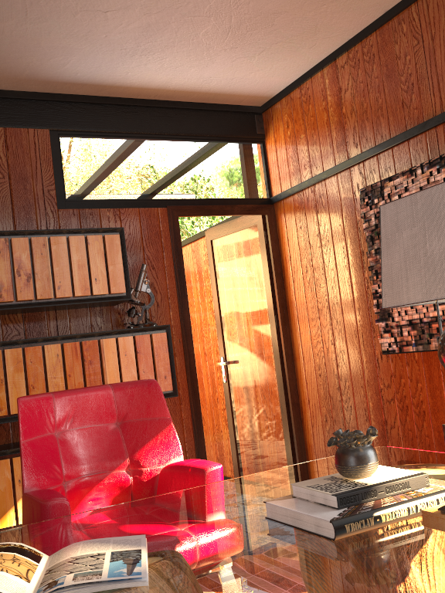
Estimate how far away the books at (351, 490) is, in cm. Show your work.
Opposite edges: (300, 499), (424, 473)
Real size ≈ 29.3 cm
Apparent size = √((424 - 300)² + (499 - 473)²) = 127 px
Focal length ≈ 690 px
Distance = focal length · real size / apparent size = 690 · 29.3 / 127 = 159.2 cm
